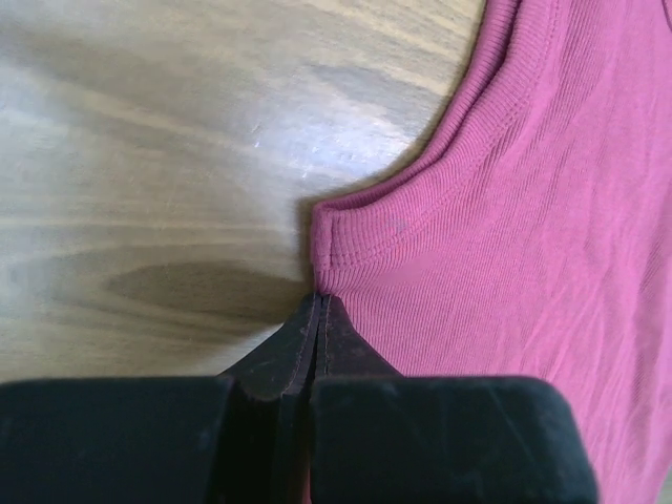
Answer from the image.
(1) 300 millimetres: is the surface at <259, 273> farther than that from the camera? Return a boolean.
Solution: False
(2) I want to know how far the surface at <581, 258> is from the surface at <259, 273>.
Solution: 177 millimetres.
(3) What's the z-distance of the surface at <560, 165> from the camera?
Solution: 187 millimetres.
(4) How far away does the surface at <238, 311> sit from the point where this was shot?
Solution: 140 millimetres.
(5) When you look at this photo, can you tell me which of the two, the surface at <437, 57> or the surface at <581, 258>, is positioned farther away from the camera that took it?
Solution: The surface at <581, 258>.
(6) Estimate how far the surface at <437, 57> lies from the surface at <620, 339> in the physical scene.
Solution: 232 millimetres.
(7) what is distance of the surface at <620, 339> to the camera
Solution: 266 millimetres.
